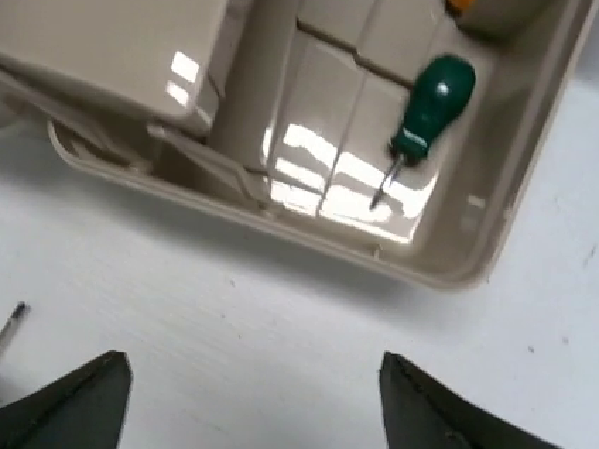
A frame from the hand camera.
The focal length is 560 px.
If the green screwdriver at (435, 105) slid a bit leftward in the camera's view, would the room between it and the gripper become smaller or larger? smaller
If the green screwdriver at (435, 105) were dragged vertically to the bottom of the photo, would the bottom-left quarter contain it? no
